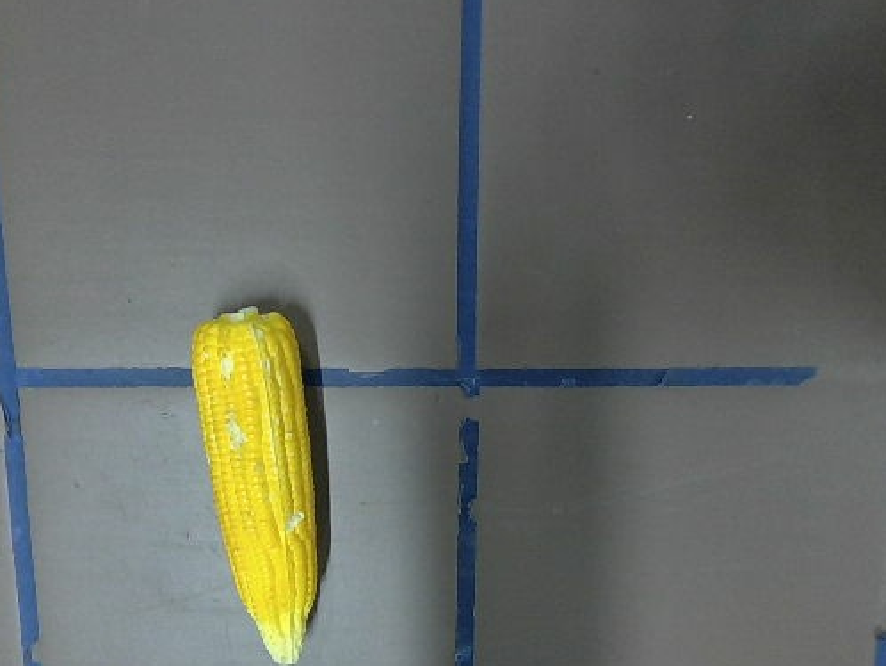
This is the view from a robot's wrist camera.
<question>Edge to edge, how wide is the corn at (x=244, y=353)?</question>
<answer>approximately 1.8 in</answer>
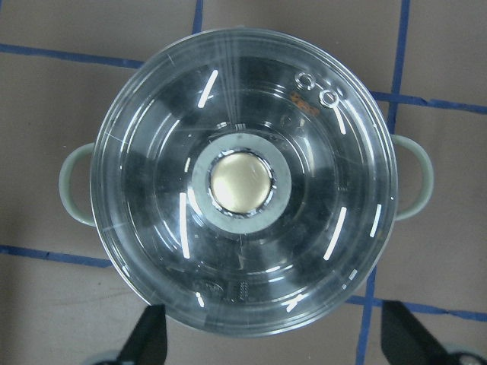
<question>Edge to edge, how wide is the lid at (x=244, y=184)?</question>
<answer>approximately 9.4 in</answer>
